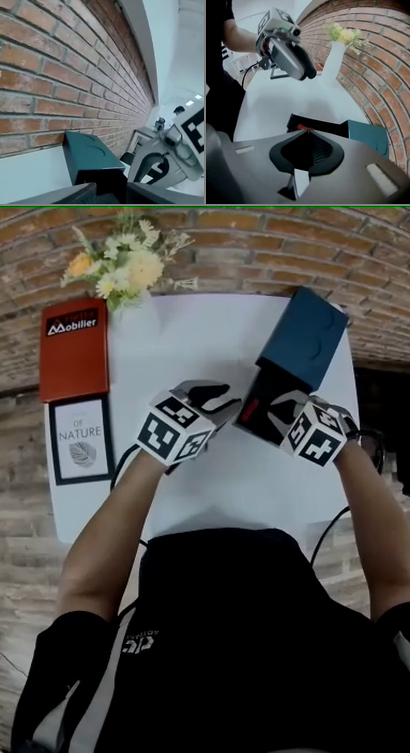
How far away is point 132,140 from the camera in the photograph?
1.61m

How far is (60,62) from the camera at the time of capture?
349mm

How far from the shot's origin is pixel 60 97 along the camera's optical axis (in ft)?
1.25

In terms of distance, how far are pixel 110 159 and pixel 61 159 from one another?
17.4 cm

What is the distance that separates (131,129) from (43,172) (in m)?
1.34

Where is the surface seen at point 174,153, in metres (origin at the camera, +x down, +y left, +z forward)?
(0.079, -0.121, 0.142)

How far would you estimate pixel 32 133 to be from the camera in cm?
31.1

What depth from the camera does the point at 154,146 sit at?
171 millimetres

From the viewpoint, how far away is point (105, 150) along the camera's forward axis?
360mm

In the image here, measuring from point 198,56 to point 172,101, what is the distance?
1.60 metres

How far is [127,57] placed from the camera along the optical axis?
0.73 meters

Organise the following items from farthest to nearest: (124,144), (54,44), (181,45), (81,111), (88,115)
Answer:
(181,45)
(124,144)
(88,115)
(81,111)
(54,44)

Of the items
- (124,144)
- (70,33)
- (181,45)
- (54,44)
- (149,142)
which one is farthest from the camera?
(181,45)

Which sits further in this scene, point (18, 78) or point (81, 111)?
point (81, 111)

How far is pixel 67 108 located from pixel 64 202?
385 millimetres

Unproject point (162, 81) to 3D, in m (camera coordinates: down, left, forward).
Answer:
(-0.359, -0.939, 1.605)

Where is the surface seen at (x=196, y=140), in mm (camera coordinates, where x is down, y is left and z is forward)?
(46, -131, 113)

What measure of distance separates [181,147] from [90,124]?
0.49 meters

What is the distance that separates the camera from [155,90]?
1589 millimetres

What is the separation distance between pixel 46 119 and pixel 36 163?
147 millimetres

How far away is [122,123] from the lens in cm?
104.0

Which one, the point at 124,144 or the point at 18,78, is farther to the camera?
the point at 124,144

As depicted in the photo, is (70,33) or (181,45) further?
(181,45)
